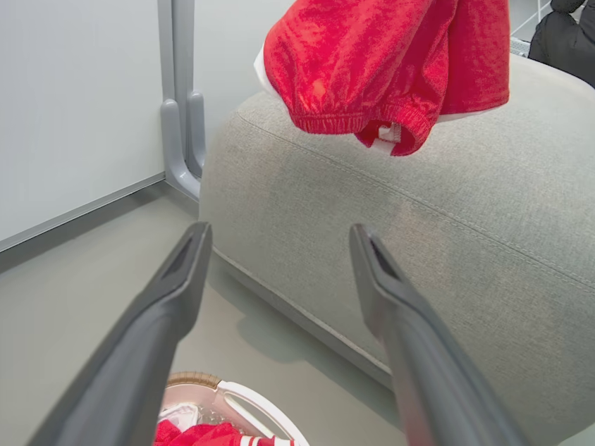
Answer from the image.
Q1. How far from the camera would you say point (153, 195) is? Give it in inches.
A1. 32 in

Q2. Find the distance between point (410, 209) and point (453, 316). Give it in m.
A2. 0.12 m

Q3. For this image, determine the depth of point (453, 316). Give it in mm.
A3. 364 mm

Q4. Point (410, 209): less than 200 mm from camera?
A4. no

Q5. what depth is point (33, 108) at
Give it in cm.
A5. 48 cm

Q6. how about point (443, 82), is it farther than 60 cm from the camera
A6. no

